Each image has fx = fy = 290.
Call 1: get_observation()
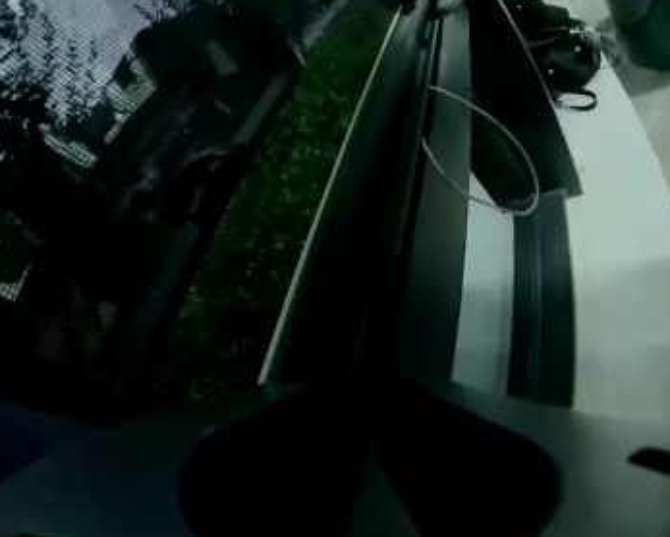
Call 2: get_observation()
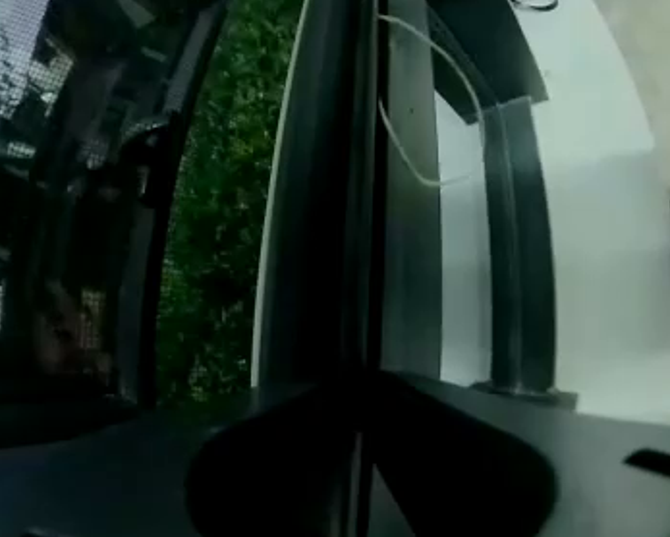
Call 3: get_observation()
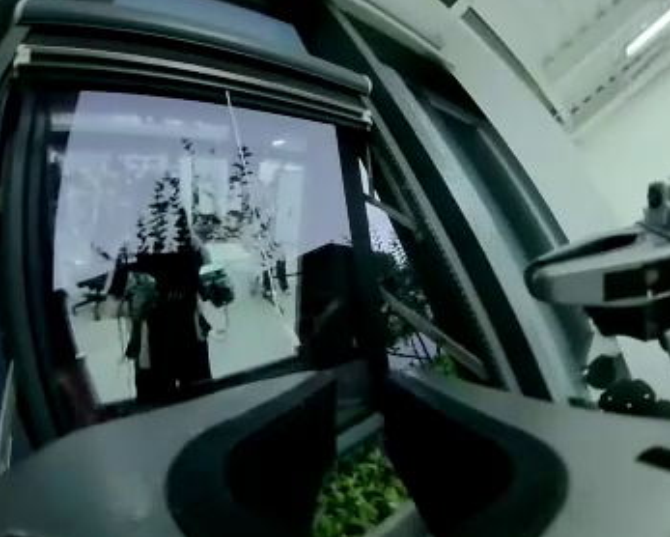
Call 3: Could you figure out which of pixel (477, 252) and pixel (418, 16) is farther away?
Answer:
pixel (418, 16)
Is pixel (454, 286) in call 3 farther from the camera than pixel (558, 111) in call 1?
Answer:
no
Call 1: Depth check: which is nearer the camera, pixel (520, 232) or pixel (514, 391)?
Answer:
pixel (514, 391)
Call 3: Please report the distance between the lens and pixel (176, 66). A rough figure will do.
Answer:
36cm
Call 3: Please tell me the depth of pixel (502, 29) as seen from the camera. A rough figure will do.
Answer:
142cm
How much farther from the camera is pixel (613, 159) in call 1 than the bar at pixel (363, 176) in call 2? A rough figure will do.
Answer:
49cm
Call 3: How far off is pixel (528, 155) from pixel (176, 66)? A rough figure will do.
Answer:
133cm
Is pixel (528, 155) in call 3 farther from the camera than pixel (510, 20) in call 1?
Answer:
yes
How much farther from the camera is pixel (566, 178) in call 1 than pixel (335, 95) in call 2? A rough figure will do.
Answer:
49cm
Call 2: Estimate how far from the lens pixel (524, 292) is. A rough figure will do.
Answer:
67cm
